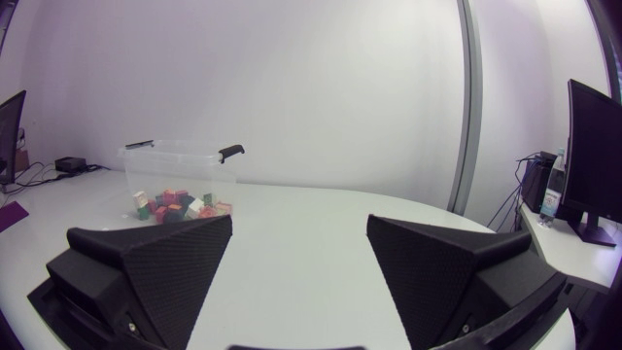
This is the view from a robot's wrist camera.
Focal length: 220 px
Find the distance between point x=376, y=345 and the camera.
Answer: It's 19 cm away.
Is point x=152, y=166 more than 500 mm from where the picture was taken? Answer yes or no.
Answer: No
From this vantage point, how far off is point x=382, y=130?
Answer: That's 78 cm.
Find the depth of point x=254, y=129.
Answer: About 78 cm from the camera.
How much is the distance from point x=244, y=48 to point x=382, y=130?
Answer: Estimated: 60 cm.
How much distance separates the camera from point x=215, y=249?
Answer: About 8 cm from the camera.
